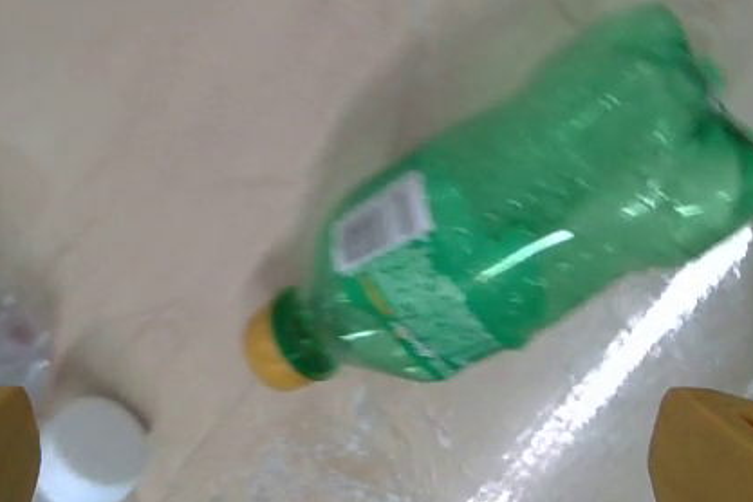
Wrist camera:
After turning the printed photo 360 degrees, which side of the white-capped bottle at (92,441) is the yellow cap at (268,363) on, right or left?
Right.
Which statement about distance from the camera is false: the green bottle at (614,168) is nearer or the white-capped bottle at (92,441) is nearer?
The white-capped bottle is nearer.
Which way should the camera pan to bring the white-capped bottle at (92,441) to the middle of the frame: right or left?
Left.
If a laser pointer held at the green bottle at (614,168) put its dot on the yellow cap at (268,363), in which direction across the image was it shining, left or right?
Left.
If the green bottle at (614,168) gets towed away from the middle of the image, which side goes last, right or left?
Left.
